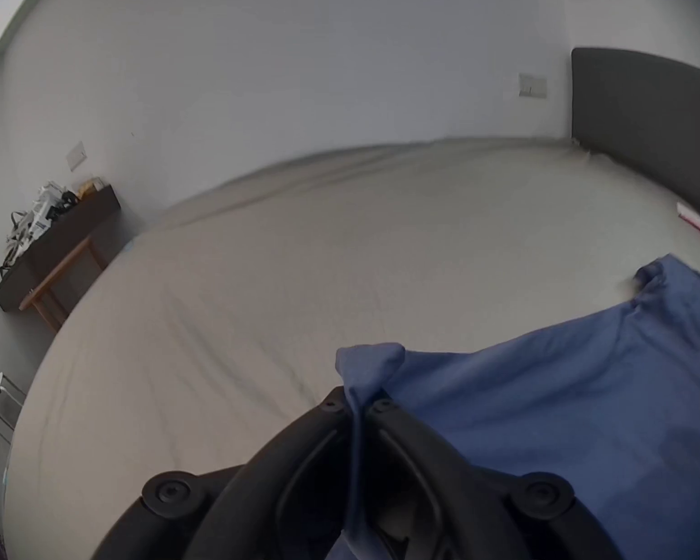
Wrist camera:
Operator: Taking depth into account, what's the distance between the spot at x=545, y=226 and the spot at x=261, y=427? Measure in m. Number only.
Robot: 0.493
Operator: How much distance separates the camera from the spot at x=545, y=226? Measure in m. Number only.
Robot: 0.350
Operator: From the camera, how far is the spot at x=324, y=365? Measure in m. Number only.
Robot: 0.246
Operator: The spot at x=261, y=427 nearer to the lens than the spot at x=305, y=175?
Robot: yes
Operator: For this image, is the spot at x=292, y=405 less than 0.5m away from the camera?
Robot: yes
Operator: Which is nearer in depth, the spot at x=353, y=152 or the spot at x=315, y=378?
Robot: spot at x=315, y=378
Operator: Calculate the distance from the spot at x=315, y=378 to the spot at x=324, y=365. Measure in m. Number only.
Robot: 0.017
Operator: how far away is the spot at x=305, y=175 from the spot at x=292, y=405
Measure in m. Number only.
Robot: 0.690
